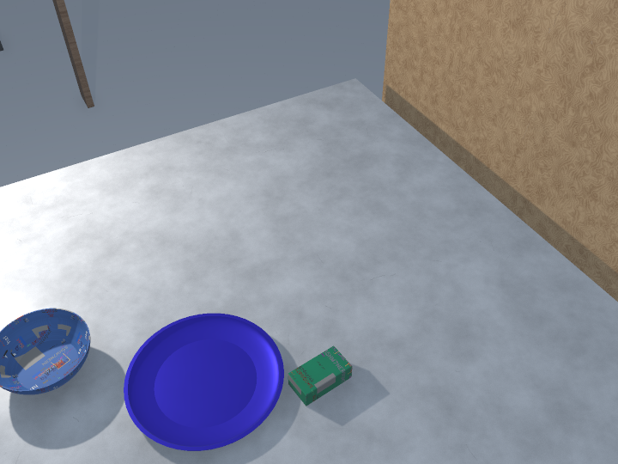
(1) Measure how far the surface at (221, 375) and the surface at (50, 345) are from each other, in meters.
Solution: About 0.235 m
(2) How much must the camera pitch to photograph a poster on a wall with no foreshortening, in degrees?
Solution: About 44°
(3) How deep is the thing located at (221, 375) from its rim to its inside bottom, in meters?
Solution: About 0.012 m
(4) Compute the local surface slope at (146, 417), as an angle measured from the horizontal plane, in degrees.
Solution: About 19°
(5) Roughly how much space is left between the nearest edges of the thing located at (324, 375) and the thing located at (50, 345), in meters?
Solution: About 0.251 m
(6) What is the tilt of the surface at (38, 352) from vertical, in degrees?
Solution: About 90°
